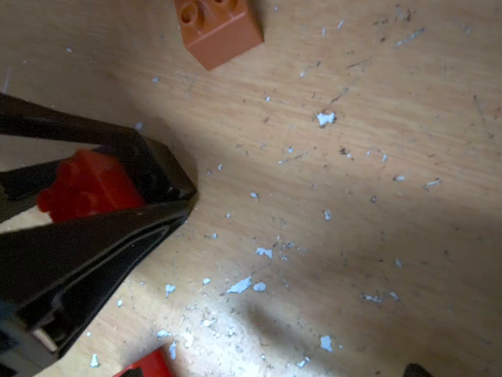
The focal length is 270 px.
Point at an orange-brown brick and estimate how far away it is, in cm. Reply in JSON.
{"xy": [217, 15], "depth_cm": 11.4}
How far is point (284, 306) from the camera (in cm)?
12.4
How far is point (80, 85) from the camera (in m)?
0.17
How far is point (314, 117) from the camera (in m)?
0.12
